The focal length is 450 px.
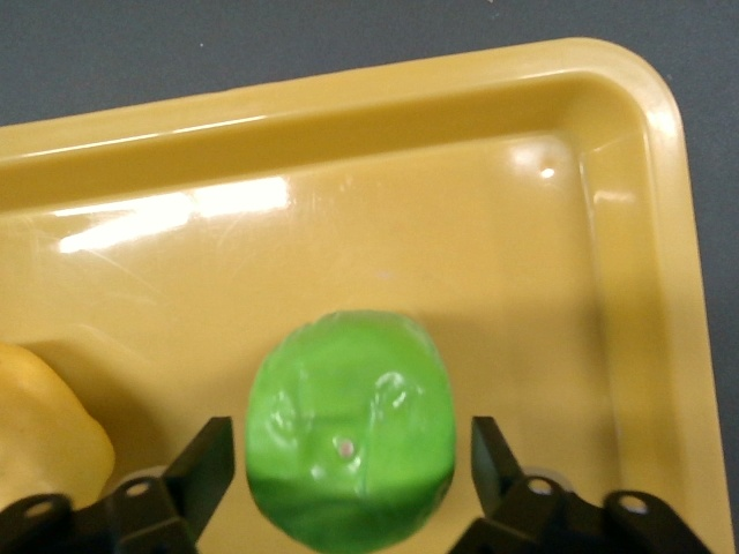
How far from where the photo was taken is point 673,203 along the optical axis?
0.153 metres

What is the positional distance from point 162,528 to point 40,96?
0.182 meters

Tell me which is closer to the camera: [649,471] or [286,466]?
[286,466]

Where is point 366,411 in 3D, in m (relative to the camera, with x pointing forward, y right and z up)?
(0.122, -0.002, -0.036)

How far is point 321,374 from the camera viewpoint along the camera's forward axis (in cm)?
12.6

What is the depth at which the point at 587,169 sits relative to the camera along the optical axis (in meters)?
0.176

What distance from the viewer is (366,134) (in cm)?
17.4

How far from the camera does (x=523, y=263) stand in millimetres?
179

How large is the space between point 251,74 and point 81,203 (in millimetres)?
87

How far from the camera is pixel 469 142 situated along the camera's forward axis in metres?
0.179

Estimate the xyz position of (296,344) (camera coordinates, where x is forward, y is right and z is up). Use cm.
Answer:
(13.4, -2.3, -2.0)

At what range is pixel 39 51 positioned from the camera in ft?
0.592

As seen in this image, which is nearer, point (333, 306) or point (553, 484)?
point (553, 484)

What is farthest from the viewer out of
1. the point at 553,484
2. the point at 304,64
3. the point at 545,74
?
the point at 304,64

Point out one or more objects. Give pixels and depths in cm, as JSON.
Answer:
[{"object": "green apple", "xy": [348, 425], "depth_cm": 12.2}]

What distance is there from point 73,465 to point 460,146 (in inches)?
6.99

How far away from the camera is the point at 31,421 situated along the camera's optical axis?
14.1cm

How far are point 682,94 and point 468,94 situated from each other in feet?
0.295
